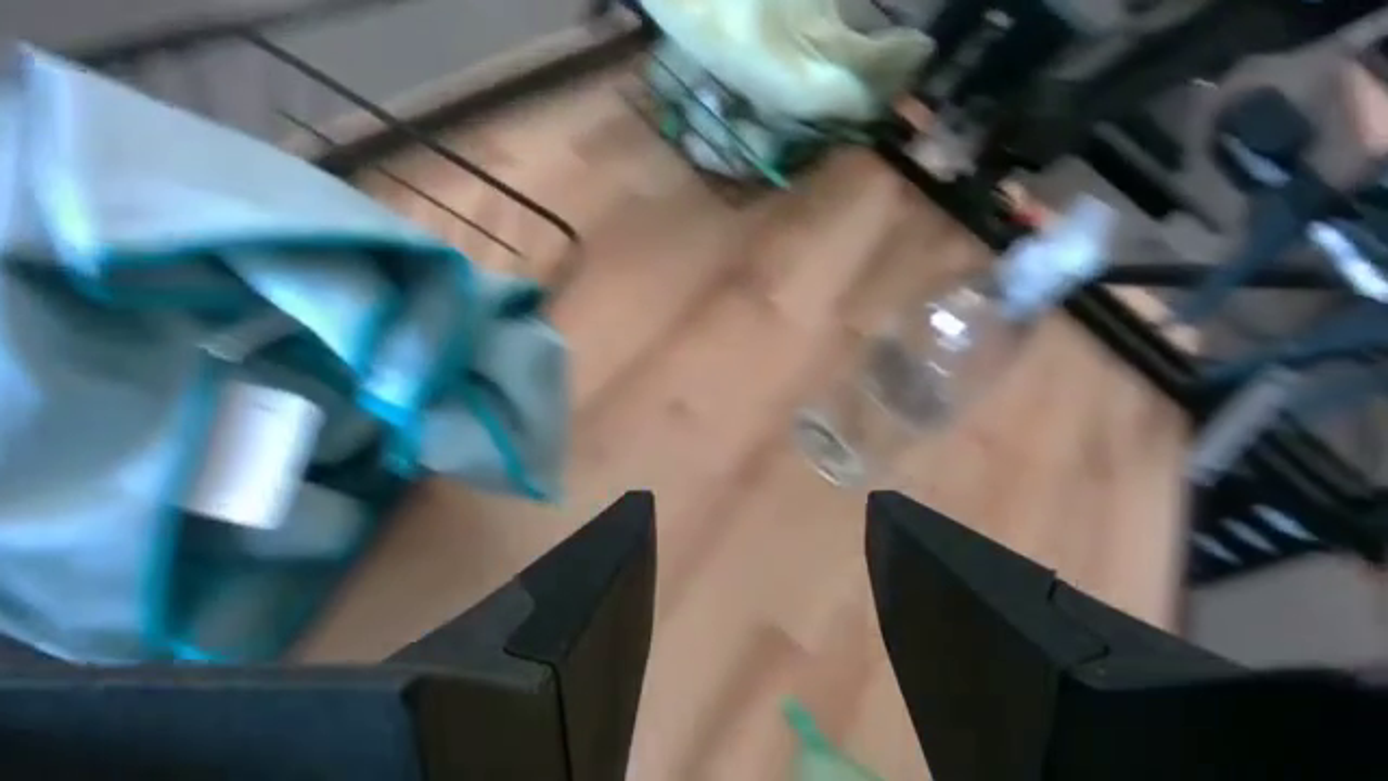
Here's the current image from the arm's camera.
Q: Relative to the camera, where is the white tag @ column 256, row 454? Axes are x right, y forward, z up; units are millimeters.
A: (-162, 255, -21)
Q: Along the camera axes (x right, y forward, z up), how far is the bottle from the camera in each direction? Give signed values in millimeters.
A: (145, 421, 28)
